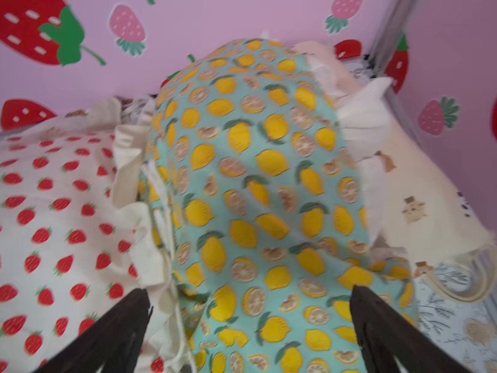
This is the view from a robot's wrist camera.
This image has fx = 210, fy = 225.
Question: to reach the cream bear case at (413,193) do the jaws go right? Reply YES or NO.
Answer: YES

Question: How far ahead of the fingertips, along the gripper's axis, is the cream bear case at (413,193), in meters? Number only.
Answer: 0.178

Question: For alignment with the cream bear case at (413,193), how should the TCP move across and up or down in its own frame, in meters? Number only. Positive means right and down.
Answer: [0.213, 0.045]

